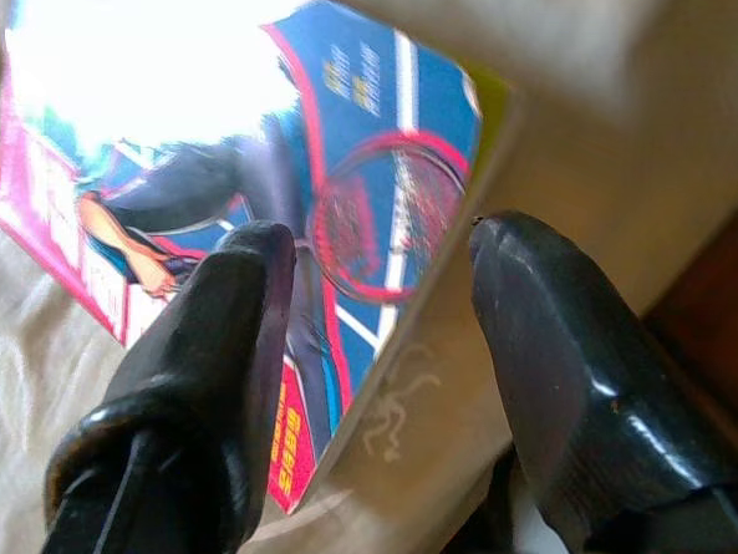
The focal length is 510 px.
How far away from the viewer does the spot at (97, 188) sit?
In camera coordinates, the spot at (97, 188) has a depth of 0.174 metres.

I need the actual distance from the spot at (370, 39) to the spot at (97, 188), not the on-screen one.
The vector from the spot at (370, 39) to the spot at (97, 188) has a length of 0.115 metres.

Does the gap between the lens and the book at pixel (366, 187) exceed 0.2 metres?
No.

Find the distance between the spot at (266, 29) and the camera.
The spot at (266, 29) is at a depth of 0.127 metres.

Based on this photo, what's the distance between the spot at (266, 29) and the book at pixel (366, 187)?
Taking depth into account, the spot at (266, 29) and the book at pixel (366, 187) are 0.050 metres apart.

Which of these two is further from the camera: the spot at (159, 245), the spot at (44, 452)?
Looking at the spot at (159, 245) and the spot at (44, 452), the one further back is the spot at (44, 452).

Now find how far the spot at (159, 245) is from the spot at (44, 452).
In the real scene, the spot at (44, 452) and the spot at (159, 245) are separated by 0.118 metres, point to point.

